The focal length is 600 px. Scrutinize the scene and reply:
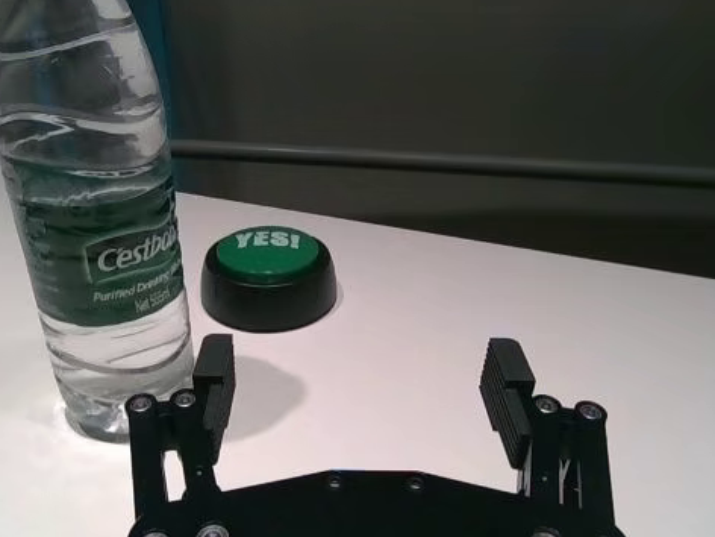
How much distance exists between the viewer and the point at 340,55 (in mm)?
723

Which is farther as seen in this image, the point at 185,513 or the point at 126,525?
the point at 126,525

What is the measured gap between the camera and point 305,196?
864 mm

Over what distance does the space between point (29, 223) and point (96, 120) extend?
0.150 feet

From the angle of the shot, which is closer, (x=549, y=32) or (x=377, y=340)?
(x=377, y=340)

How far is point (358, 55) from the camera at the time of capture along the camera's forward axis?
71.8 cm

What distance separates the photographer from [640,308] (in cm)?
37.3

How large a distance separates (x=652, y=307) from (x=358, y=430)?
8.26 inches

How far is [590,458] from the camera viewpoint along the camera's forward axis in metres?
0.14

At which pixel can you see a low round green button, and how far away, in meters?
(273, 275), 0.342 meters

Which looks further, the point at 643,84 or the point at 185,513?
the point at 643,84

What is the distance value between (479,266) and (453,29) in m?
0.37

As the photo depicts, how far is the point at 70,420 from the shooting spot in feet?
0.91

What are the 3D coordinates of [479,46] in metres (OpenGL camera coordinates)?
(0.135, 0.248, -0.679)

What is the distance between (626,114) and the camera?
0.69 m

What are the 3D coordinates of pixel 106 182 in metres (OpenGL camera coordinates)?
(-0.088, 0.030, -0.204)

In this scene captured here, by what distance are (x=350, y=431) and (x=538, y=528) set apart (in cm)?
17.7

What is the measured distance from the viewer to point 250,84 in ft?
2.53
